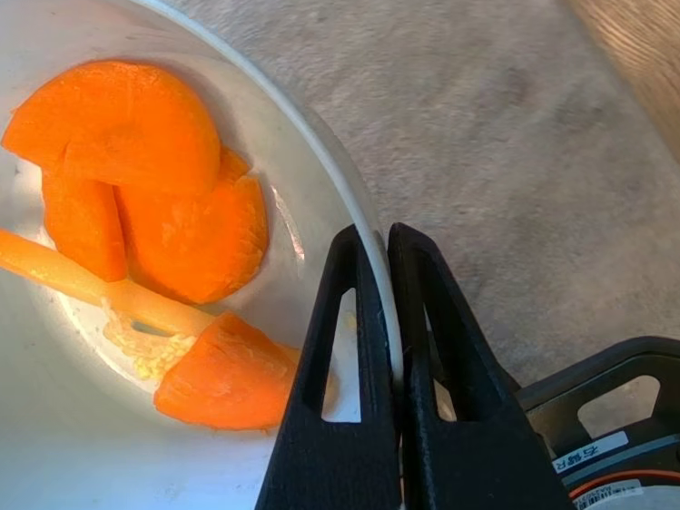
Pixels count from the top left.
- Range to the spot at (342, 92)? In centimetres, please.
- I'd say 73.5 cm.
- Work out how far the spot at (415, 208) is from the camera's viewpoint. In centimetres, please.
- Depth: 75.8 cm.
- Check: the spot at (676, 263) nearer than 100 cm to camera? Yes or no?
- Yes.
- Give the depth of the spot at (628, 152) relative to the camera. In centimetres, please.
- The camera is 70.5 cm from the spot at (628, 152).
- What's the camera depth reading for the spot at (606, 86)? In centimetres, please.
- That's 69.1 cm.
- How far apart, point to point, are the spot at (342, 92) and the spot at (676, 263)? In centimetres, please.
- I'd say 47.2 cm.
